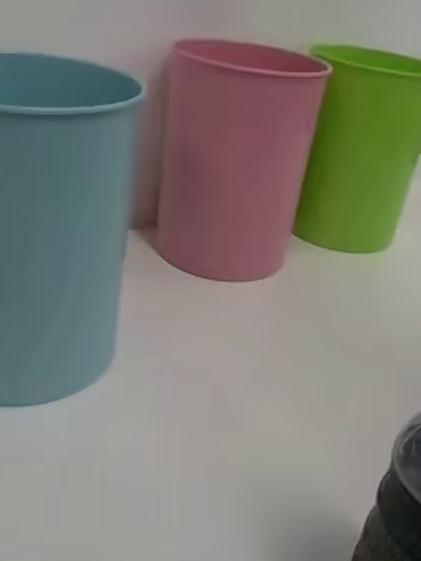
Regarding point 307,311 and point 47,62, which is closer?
point 47,62

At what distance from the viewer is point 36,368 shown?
1.456ft

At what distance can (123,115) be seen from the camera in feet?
1.246

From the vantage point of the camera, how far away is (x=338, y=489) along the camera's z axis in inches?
16.70

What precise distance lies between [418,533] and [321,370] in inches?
10.57

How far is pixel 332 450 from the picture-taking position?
0.457 metres

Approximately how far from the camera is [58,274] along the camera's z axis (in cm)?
41.0

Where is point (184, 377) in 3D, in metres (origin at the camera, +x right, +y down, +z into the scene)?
(-0.021, 0.078, 0.511)

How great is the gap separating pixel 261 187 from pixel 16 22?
0.901 ft

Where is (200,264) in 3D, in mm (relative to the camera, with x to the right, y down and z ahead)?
(-11, -17, 651)

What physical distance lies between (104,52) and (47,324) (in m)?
0.314

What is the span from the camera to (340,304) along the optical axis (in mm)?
644

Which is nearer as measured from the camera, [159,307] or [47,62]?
[47,62]

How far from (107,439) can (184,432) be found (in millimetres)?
55

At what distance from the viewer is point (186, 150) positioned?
0.605m

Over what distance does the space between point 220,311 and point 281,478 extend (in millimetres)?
208

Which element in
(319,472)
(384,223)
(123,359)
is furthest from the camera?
(384,223)

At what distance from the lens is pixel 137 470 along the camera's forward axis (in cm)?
42.0

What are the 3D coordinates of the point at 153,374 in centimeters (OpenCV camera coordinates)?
(-4.6, 7.6, 51.0)

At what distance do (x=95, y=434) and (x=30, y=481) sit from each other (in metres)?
0.057

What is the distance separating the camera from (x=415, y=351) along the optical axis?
1.914 ft

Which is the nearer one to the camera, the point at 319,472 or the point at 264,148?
the point at 319,472

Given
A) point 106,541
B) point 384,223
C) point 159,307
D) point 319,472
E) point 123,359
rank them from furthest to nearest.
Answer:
point 384,223, point 159,307, point 123,359, point 319,472, point 106,541
